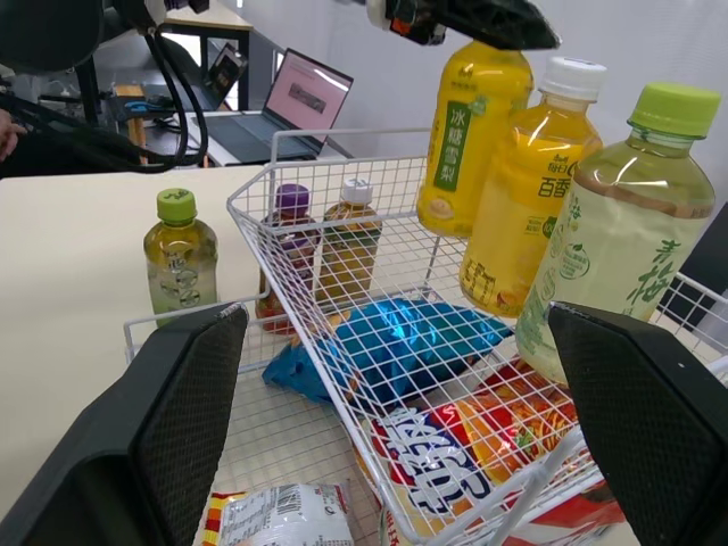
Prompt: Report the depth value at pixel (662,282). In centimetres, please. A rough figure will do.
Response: 22cm

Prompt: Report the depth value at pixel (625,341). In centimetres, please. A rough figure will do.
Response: 8cm

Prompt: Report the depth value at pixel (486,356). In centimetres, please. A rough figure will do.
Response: 38cm

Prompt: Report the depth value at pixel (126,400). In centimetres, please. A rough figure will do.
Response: 6cm

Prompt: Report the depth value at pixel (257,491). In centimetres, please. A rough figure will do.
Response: 31cm

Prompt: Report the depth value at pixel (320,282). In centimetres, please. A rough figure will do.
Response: 47cm

